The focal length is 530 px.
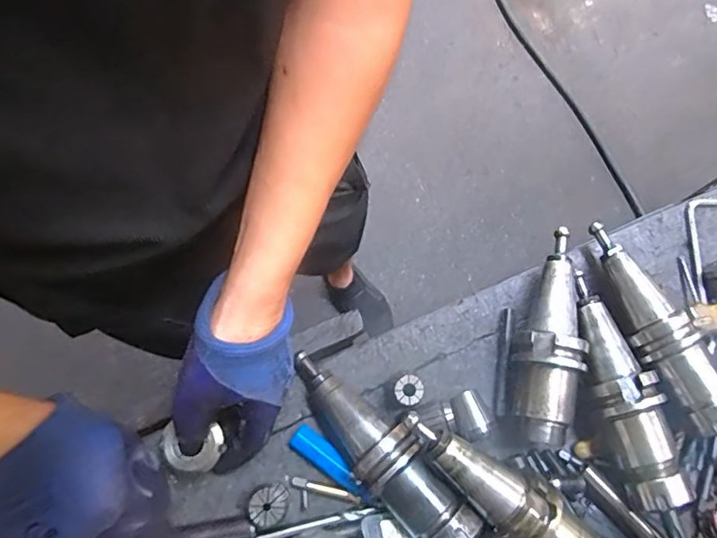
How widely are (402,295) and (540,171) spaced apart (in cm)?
48.8

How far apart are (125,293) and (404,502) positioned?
287mm

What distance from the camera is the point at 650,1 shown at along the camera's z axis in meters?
1.42

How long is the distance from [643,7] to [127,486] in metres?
1.66

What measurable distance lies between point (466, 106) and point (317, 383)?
1147mm

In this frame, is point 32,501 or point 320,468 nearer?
point 32,501

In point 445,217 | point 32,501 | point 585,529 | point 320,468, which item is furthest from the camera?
point 445,217

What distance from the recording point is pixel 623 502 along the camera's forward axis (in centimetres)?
41.5

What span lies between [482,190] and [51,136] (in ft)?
3.87

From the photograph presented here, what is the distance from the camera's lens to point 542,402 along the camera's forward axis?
16.10 inches

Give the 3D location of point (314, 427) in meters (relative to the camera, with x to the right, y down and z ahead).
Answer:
(-0.037, 0.136, 0.456)

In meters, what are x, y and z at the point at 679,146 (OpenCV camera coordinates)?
(0.834, -0.318, 1.313)

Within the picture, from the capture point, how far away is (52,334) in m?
1.38

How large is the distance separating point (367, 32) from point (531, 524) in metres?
0.34

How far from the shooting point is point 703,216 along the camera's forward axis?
1.592 ft

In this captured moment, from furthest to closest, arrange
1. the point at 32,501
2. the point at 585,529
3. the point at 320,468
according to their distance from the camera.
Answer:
the point at 320,468
the point at 585,529
the point at 32,501

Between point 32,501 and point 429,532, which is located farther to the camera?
point 429,532

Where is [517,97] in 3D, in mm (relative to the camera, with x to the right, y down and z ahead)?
(426, -461, 1387)

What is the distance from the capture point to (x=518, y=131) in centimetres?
136.6

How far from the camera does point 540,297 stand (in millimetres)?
446

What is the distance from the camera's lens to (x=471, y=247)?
51.26 inches

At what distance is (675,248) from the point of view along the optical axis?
18.84 inches

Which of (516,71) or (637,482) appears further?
(516,71)
